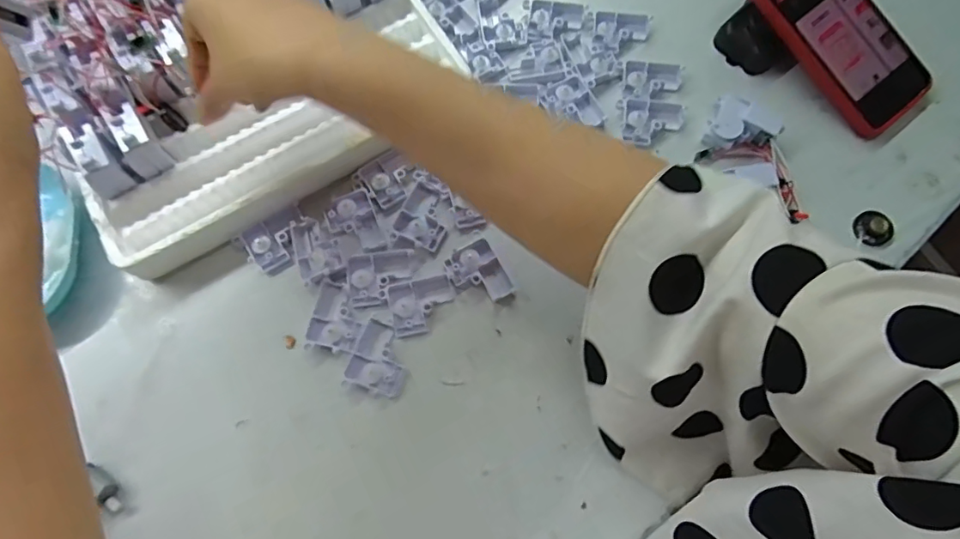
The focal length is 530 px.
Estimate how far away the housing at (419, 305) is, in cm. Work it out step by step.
Opposite edges: (387, 306), (455, 291)
Real span ≈ 4.8 cm
Span in pixels = √((455 - 387)² + (306 - 291)²) = 70 px
Depth = focal length · real span / span in pixels = 530 · 4.8 / 70 = 36.3 cm
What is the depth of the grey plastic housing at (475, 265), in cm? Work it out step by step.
Opposite edges: (462, 246), (497, 302)
Real span ≈ 4.7 cm
Span in pixels = √((497 - 462)² + (302 - 246)²) = 66 px
Depth = focal length · real span / span in pixels = 530 · 4.7 / 66 = 37.7 cm
